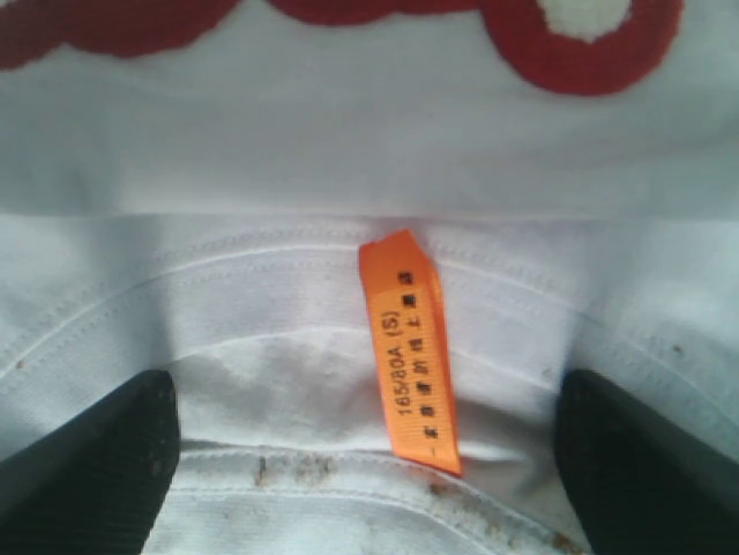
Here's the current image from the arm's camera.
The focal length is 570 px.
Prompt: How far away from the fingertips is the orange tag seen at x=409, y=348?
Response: Approximately 2.2 cm.

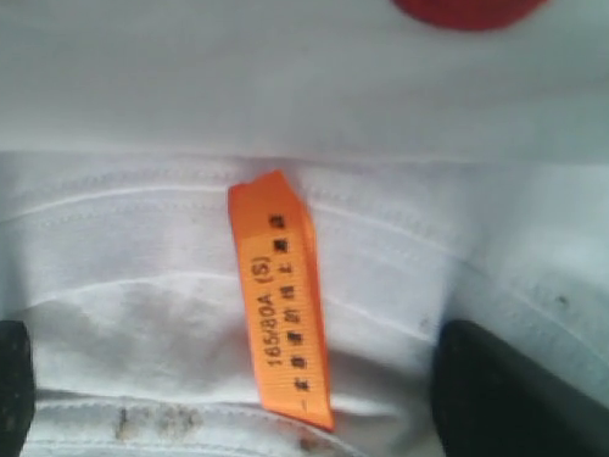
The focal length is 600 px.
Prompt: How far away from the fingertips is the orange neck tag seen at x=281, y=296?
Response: Approximately 2.2 cm.

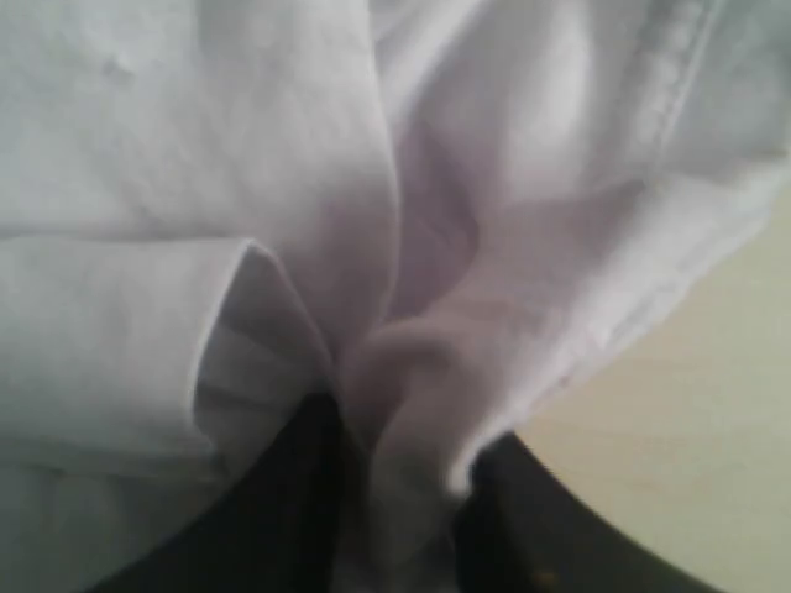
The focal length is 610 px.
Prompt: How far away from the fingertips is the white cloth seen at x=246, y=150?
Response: Approximately 6.0 cm.

